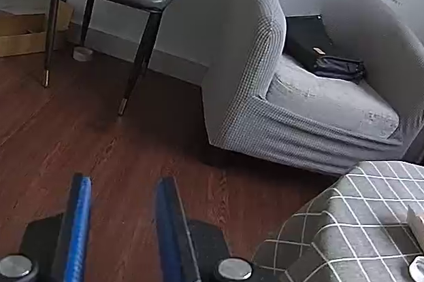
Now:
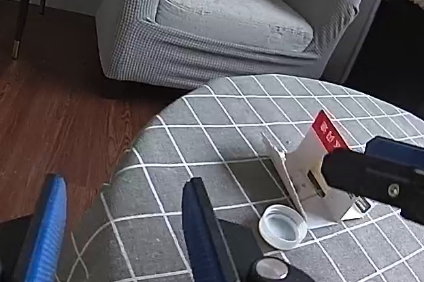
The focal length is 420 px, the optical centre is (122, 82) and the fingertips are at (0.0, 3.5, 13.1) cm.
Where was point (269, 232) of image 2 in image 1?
[416, 275]
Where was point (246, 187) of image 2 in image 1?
[398, 244]
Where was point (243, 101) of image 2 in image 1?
[383, 181]
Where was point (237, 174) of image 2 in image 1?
[390, 234]
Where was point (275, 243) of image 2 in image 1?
out of view
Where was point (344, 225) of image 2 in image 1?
out of view
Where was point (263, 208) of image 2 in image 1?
[412, 259]
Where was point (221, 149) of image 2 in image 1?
[378, 216]
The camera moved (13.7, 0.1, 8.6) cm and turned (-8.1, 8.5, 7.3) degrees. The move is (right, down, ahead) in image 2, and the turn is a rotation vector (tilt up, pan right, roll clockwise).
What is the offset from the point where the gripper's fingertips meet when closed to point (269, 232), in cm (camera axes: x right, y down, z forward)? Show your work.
Match in image 1: (416, 275)
Lens distortion: too large to triangulate
Depth by eye ≈ 23.9 cm
Right of the camera ≈ 9.2 cm
Down from the camera ≈ 9.4 cm
Offset = (right, down, depth) - fingertips = (9.2, 9.4, 23.9) - (0.0, 3.5, 13.1) = (9.2, 5.9, 10.8) cm
Between the fingers? no
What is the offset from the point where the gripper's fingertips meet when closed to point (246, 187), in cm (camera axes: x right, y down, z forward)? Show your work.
Match in image 1: (398, 244)
Lens distortion: too large to triangulate
Depth by eye ≈ 27.5 cm
Right of the camera ≈ 8.6 cm
Down from the camera ≈ 7.3 cm
Offset = (right, down, depth) - fingertips = (8.6, 7.3, 27.5) - (0.0, 3.5, 13.1) = (8.6, 3.8, 14.4) cm
Between the fingers? no
